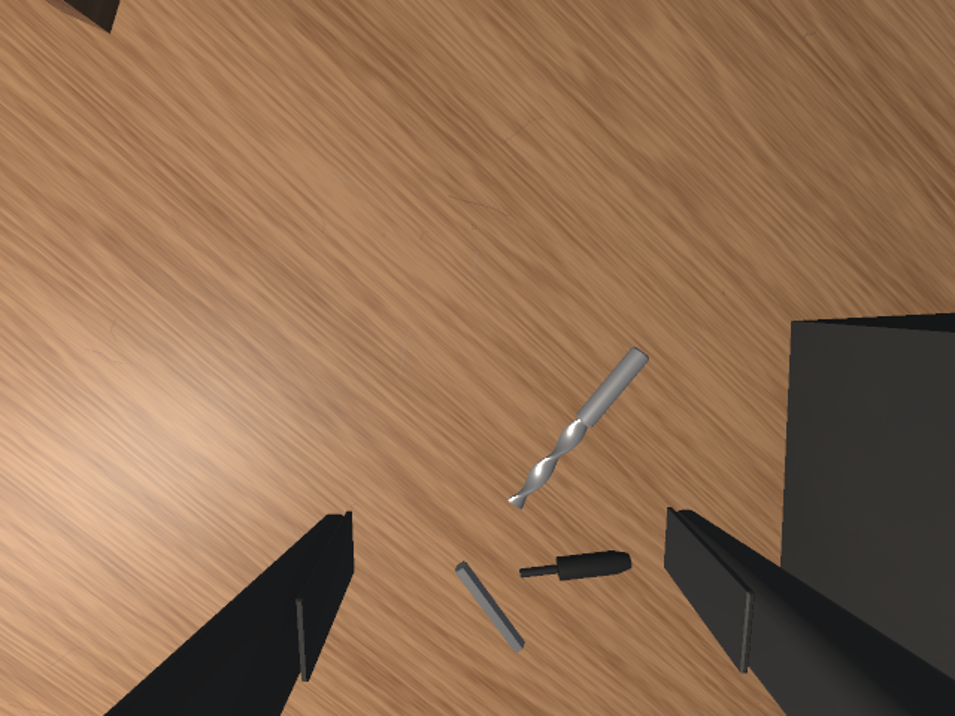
Operator: Is the target, the plug, left or right of where the fingers are?
Robot: right
Operator: The drill bit near <584, 421>, left or right of the fingertips, and how much? Answer in centimetres.
Robot: right 4.0
Operator: Right or left: which way to slide the gripper toward the surface at <272, 503>?
Robot: left
Operator: Based on this wrist cam shot, is the surface at <840, 399> left of where the TCP is now? Reply YES or NO.
Robot: NO
Operator: Report the horizontal and vertical correction that brings the gripper in line with the driver bit near <490, 606>. Answer in centimetres.
Robot: left 0.0 / down 8.5
Operator: Is the surface at <752, 415> left or right of the robot hand?
Robot: right
